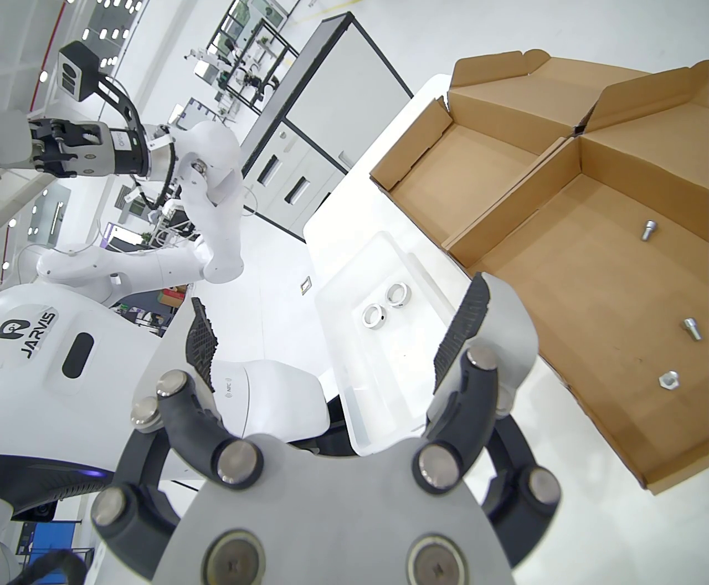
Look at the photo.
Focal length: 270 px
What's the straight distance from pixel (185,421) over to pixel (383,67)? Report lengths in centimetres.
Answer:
Roughly 115.0 centimetres.
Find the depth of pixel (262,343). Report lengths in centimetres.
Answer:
That's 245.5 centimetres.
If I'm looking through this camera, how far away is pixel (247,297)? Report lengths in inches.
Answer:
That's 123.6 inches.
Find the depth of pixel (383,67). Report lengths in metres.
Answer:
Somewhere near 0.881 metres.
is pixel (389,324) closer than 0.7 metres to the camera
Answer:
yes
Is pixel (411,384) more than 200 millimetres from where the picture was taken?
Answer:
yes
